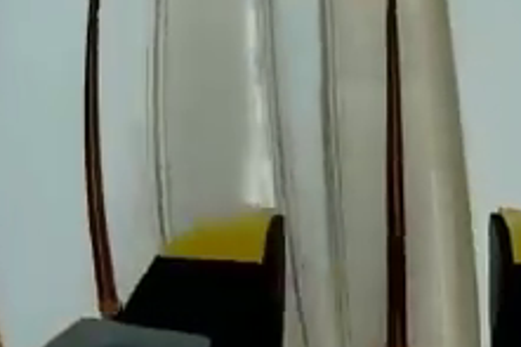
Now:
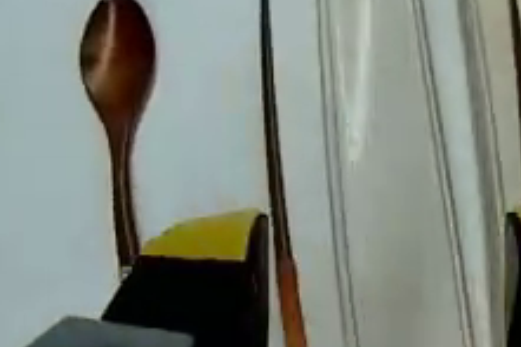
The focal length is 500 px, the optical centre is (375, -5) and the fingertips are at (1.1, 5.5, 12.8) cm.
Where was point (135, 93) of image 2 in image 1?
out of view
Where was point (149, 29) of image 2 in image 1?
out of view
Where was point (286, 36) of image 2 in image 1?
[116, 38]
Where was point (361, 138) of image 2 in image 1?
[189, 153]
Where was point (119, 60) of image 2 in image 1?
out of view
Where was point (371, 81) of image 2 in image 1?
[204, 89]
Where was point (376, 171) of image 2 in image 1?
[204, 189]
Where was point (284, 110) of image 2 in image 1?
[107, 121]
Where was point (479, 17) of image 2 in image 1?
[337, 11]
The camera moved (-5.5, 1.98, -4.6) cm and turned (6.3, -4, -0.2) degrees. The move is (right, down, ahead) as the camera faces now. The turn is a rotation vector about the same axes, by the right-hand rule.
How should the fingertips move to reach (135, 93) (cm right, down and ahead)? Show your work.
Match in image 1: out of view, so can't triangulate
Estimated depth ≈ 20.8 cm
Right of the camera ≈ -11.1 cm
Down from the camera ≈ 4.5 cm
From the fingertips = (right, down, depth) - fingertips = (-11.1, 4.5, 20.8) - (1.1, 5.5, 12.8) = (-12.2, -1.0, 8.0) cm
Would closing now pinch that exact spot? no
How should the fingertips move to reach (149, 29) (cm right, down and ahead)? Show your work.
Match in image 1: out of view, so can't triangulate
Estimated depth ≈ 22.4 cm
Right of the camera ≈ -10.9 cm
Down from the camera ≈ 1.7 cm
From the fingertips = (right, down, depth) - fingertips = (-10.9, 1.7, 22.4) - (1.1, 5.5, 12.8) = (-12.0, -3.8, 9.6) cm
Would closing now pinch that exact spot? no
